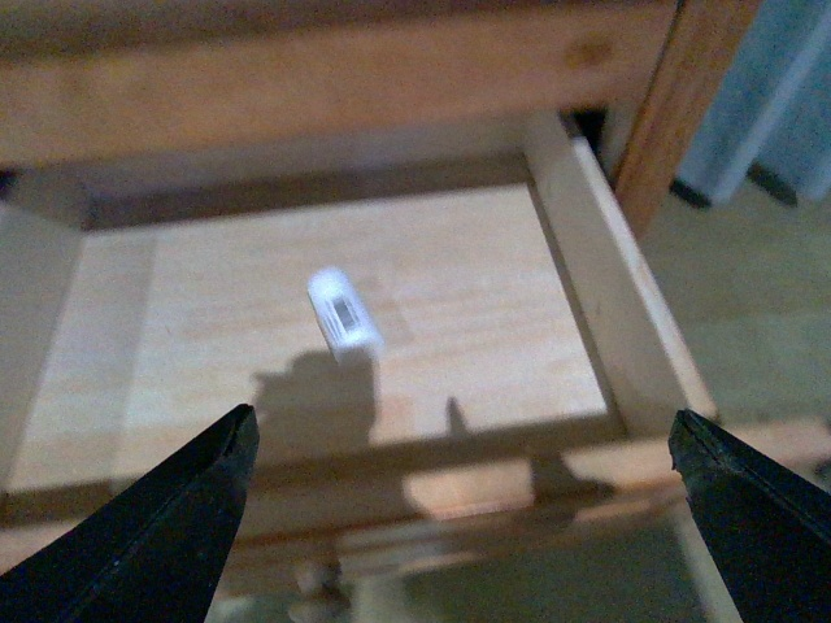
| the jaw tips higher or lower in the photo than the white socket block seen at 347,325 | lower |
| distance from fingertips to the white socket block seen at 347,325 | 20 centimeters |
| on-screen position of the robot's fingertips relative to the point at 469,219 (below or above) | below |
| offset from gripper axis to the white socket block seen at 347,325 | left by 5 centimeters, down by 8 centimeters |
